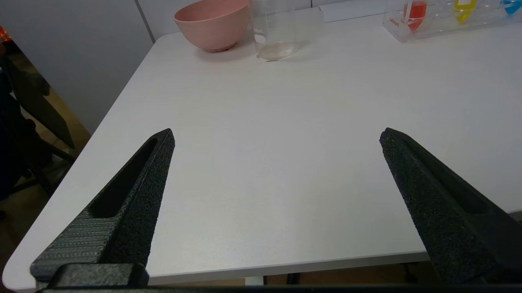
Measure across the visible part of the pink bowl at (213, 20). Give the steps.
Real span ~ 12.5 cm
Opposite edges: (178, 26), (247, 26)
Span in the image = 247 - 178 = 69 px
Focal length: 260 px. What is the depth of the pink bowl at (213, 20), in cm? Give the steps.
Distance = focal length * real span / span in the image = 260 * 12.5 / 69 = 47.1 cm
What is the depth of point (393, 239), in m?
0.211
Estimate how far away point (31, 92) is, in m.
0.861
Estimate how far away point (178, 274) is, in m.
0.222
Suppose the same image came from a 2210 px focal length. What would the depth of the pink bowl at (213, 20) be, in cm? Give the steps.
Distance = focal length * real span / span in the image = 2210 * 12.5 / 69 = 400.4 cm
